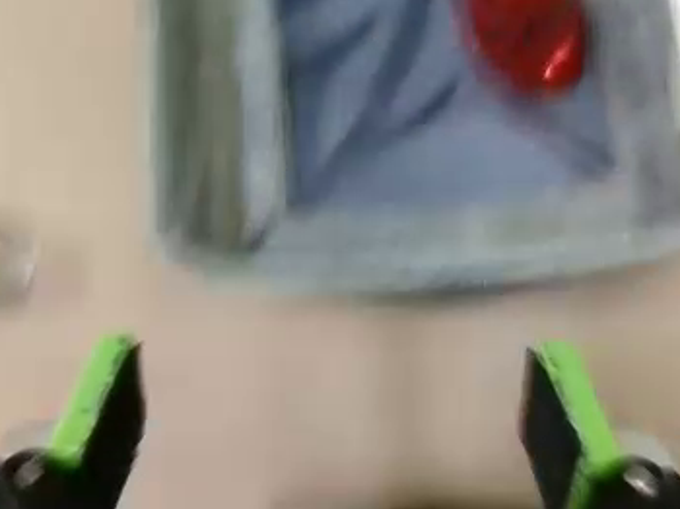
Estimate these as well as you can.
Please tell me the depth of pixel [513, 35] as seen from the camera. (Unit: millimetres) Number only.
292
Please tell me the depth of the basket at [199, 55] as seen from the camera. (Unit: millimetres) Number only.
344
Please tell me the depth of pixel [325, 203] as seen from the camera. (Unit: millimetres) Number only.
359
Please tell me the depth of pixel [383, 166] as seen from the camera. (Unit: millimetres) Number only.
351
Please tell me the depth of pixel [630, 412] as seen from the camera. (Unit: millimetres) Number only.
306
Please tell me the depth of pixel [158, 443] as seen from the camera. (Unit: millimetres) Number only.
378
